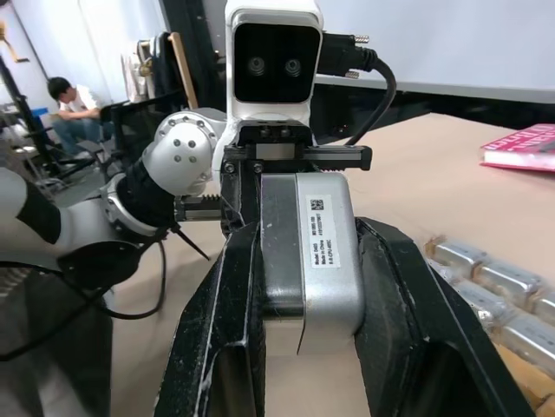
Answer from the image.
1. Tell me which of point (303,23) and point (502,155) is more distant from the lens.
Point (502,155).
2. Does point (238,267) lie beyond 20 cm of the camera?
No.
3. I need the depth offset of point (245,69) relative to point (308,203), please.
6.6 cm.
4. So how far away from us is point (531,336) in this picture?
22.9 cm.
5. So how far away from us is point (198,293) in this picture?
6.8 cm.
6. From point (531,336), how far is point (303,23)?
24.7 cm.
